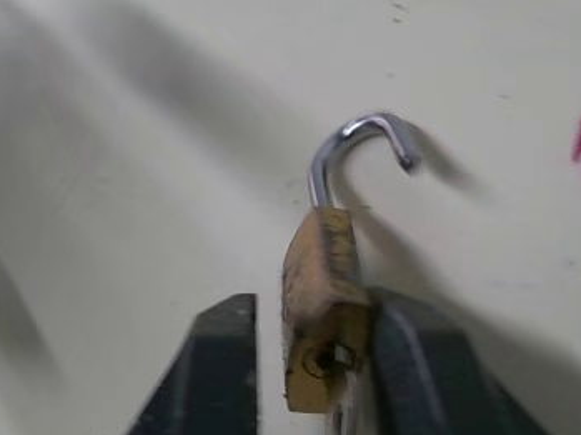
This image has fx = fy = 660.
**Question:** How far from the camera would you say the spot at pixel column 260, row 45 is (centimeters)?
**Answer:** ~15.3 centimeters

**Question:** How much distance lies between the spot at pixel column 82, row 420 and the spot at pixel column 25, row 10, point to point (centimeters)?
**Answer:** ~14.7 centimeters

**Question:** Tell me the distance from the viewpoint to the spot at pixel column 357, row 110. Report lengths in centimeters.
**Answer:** ~13.2 centimeters

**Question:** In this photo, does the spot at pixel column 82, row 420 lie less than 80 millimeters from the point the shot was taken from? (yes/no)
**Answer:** No

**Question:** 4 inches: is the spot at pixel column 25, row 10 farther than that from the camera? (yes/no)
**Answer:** Yes

